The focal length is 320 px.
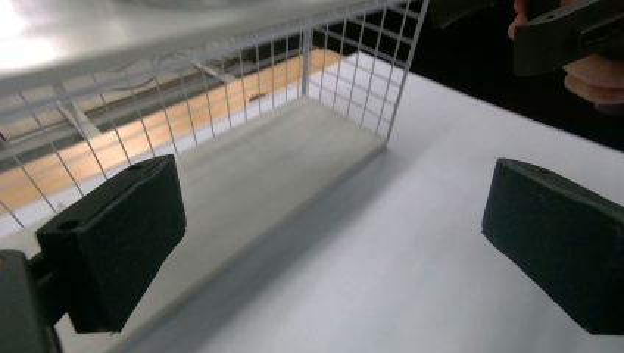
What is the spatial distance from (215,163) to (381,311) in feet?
0.753

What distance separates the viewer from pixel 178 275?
10.27 inches

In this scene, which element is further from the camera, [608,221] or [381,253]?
[381,253]

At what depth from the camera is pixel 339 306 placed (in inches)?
10.52

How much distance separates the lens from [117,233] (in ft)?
0.213

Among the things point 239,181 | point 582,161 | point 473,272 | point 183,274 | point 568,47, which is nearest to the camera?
point 568,47

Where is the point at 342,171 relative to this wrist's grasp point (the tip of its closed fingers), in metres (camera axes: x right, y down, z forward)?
(0.024, -0.008, 0.255)

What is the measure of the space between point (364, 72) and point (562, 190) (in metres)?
0.555

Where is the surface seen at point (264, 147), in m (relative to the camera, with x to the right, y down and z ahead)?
(-0.058, -0.035, 0.386)

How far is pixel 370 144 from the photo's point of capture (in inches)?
16.01

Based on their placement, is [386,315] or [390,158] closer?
[386,315]

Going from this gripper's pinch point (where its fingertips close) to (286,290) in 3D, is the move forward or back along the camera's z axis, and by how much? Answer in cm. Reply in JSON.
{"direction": "forward", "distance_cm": 16.3}

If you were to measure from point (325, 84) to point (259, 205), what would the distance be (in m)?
0.297

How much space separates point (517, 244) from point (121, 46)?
0.539 feet

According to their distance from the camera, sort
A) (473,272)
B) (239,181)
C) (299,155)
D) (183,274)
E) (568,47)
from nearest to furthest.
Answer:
(568,47) → (183,274) → (473,272) → (239,181) → (299,155)

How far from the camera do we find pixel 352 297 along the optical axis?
0.898 feet

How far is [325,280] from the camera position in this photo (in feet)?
0.931

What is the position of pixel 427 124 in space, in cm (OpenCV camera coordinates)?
(17.2, -7.8, 47.6)

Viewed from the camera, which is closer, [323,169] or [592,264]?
[592,264]

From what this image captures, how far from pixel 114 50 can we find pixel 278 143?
0.864 ft

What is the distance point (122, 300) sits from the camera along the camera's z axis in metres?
0.067

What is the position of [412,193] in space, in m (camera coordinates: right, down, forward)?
(0.117, 0.019, 0.371)

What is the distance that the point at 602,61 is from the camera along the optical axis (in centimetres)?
17.3

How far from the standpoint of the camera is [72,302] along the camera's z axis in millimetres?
60

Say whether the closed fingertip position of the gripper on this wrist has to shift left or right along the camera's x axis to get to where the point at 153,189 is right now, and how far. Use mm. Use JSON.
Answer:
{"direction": "left", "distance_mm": 49}

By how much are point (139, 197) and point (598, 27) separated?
16.3cm

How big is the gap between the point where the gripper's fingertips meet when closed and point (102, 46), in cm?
11.7
